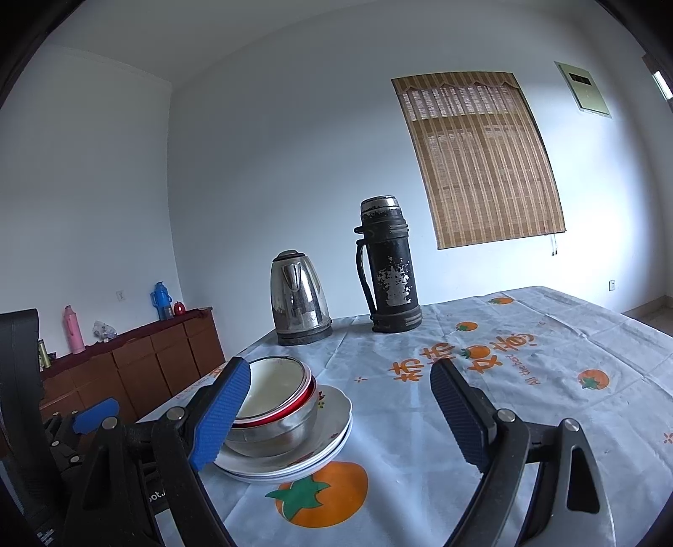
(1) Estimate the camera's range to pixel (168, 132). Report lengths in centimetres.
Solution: 230.9 cm.
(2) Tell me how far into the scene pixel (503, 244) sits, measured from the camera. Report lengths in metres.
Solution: 1.667 m.
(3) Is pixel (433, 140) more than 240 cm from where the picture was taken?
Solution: No.
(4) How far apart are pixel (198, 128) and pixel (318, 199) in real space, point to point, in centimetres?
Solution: 180.9 cm.
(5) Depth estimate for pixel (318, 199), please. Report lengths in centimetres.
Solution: 196.0 cm.
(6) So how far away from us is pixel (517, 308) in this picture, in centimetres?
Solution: 56.6 cm.
